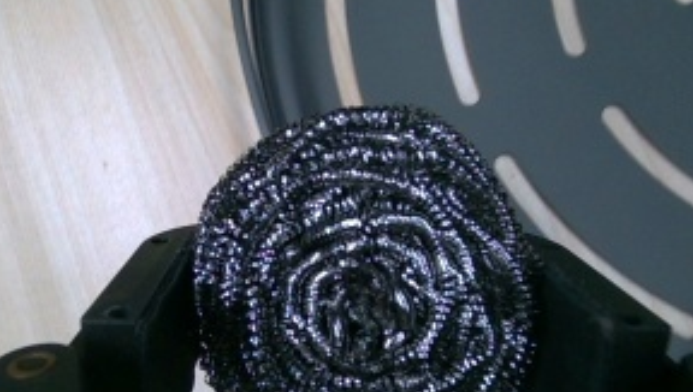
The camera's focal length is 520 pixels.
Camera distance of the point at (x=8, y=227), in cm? About 18.9 centimetres
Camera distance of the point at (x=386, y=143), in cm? About 7.2 centimetres
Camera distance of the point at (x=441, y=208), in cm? About 7.0 centimetres
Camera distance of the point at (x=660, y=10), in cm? About 19.3 centimetres
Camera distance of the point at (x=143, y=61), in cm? About 19.6 centimetres
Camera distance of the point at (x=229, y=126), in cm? About 19.2 centimetres
